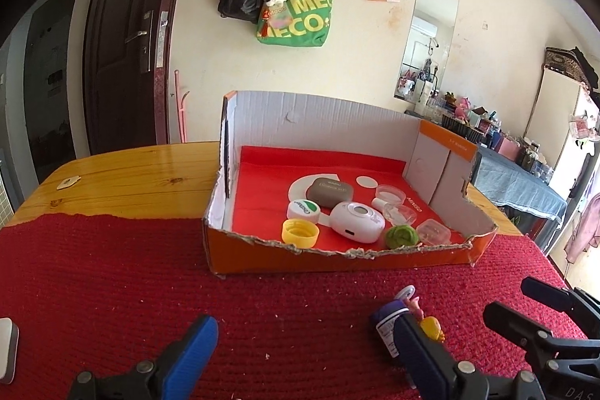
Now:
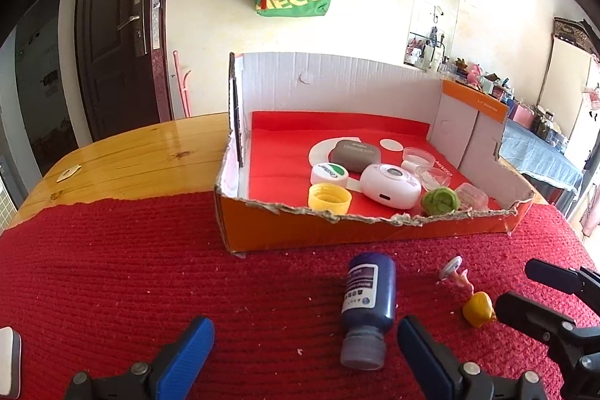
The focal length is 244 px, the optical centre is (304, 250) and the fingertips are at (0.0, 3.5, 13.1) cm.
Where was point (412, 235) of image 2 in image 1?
[372, 266]
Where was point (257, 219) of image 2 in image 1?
[236, 248]
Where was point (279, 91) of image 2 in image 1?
[266, 128]
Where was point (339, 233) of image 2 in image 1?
[304, 263]
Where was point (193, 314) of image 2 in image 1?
[179, 322]
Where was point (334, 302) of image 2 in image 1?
[297, 320]
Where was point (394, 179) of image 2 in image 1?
[358, 217]
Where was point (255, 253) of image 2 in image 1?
[233, 276]
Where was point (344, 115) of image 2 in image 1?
[326, 152]
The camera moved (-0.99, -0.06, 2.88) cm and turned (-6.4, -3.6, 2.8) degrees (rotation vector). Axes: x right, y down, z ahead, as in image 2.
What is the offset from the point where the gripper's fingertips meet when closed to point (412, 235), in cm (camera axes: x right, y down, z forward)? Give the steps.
In image 1: (372, 266)
Lens distortion: too large to triangulate
Depth by eye ≈ 16.5 cm
Right of the camera ≈ 7.8 cm
Down from the camera ≈ -1.1 cm
From the fingertips = (right, down, depth) - fingertips = (7.8, -1.1, 16.5) - (0.0, 3.5, 13.1) = (7.8, -4.6, 3.4) cm
Would the fingertips close on that exact spot? no
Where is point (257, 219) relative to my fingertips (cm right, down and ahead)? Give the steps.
In image 1: (236, 248)
Lens distortion: small
With the camera's turn undone = (236, 248) rotated by (6.4, 3.6, -2.8) degrees = (251, 224)
Disparity in x = 251 - 257 = -6 px, too small to triangulate
Depth by eye ≈ 12.5 cm
Right of the camera = (x - centre x) * depth / focal length = (257 - 304) * 12.5 / 244 = -2.4 cm
Down from the camera = (y - centre y) * depth / focal length = (219 - 250) * 12.5 / 244 = -1.6 cm
From the fingertips = (right, down, depth) - fingertips = (-2.4, -1.6, 12.5) - (0.0, 3.5, 13.1) = (-2.4, -5.1, -0.6) cm
Would the fingertips close on that exact spot? no
